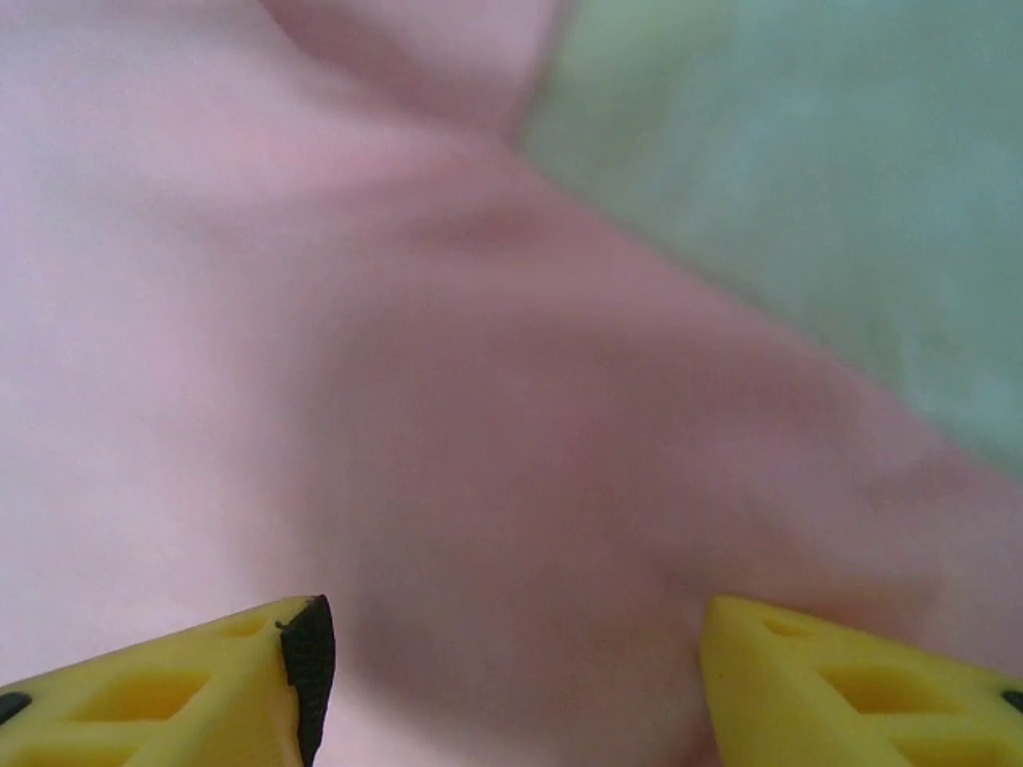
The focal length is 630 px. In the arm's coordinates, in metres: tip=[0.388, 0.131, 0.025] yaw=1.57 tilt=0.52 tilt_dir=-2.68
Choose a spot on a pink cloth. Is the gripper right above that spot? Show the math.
Pink cloth: pixel (322, 350)
Going straight down, the gripper lands at: (534, 601)
Offset right in the picture ≈ -0.039 m
Offset up in the picture ≈ 0.043 m
Picture right, in the arm's axes = (cos(yaw), sin(yaw)) = (cos(1.57), sin(1.57)) = (0.001, 1.000)
Picture up, in the arm's axes = (-sin(yaw), cos(yaw)) = (-1.000, 0.001)
Move = offset right × picture right + offset up × picture up = -0.039 × (0.001, 1.000) + 0.043 × (-1.000, 0.001) = (-0.043, -0.039) m
New position = tip + move = (0.388, 0.131) + (-0.043, -0.039) = (0.345, 0.092) m
Length of the move = √((-0.043)² + (-0.039)²) = 0.058 m
Lined up (within 0.02 m)? 0.058 ≥ 0.02, so no
